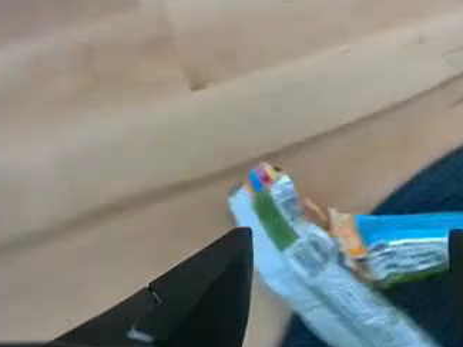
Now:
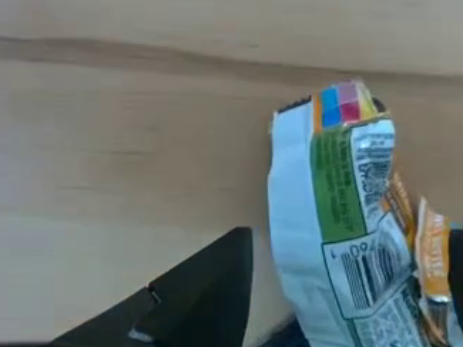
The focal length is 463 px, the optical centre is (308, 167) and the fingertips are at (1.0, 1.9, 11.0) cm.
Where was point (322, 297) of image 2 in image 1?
[294, 282]
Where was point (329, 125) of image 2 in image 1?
[258, 191]
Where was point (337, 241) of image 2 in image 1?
[287, 248]
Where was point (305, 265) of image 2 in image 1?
[277, 268]
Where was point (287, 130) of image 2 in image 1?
[238, 204]
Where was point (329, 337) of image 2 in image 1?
[309, 304]
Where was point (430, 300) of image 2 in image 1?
[354, 259]
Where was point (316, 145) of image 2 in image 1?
[255, 204]
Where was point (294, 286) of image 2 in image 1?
[277, 284]
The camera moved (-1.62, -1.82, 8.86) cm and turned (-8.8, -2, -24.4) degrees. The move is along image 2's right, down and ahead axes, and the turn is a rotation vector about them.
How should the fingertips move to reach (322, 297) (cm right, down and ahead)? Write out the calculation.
In image 1: (294, 282)
Lens distortion: small
With the camera's turn undone = (294, 282) rotated by (8.8, 2, 24.4) degrees = (280, 198)
Disparity in y = 198 - 297 = -99 px
Pixels from centre = 198 - 167 = 31 px
Depth = (focal length * move down - pixels from centre * move ahead) / disparity = (463 * (-1.82) - 31 * 8.86) / (-99) = (-842.66 - 274.66) / (-99) = -1117.32 / (-99) = 11.3 cm
Right of the camera = (x - centre x) * depth / focal length = (322 - 308) * 11.3 / 463 = 0.3 cm
Down from the camera = (y - centre y) * depth / focal length = (297 - 167) * 11.3 / 463 = 3.2 cm
Offset = (right, down, depth) - fingertips = (0.3, 3.2, 11.3) - (1.0, 1.9, 11.0) = (-0.7, 1.3, 0.3) cm
Between the fingers? maybe
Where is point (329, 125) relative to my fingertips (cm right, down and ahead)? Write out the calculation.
In image 1: (258, 191)
Lens distortion: small
With the camera's turn undone = (258, 191) rotated by (8.8, 2, 24.4) degrees = (283, 102)
Disparity in x = 283 - 329 = -46 px
Pixels from centre = 283 - 308 = -25 px
Depth = (focal length * move right - pixels from centre * move ahead) / disparity = (463 * (-1.62) - (-25) * 8.86) / (-46) = (-750.06 - (-221.5)) / (-46) = -528.56 / (-46) = 11.5 cm
Right of the camera = (x - centre x) * depth / focal length = (329 - 308) * 11.5 / 463 = 0.5 cm
Down from the camera = (y - centre y) * depth / focal length = (125 - 167) * 11.5 / 463 = -1.0 cm
Offset = (right, down, depth) - fingertips = (0.5, -1.0, 11.5) - (1.0, 1.9, 11.0) = (-0.5, -2.9, 0.5) cm
Between the fingers? no
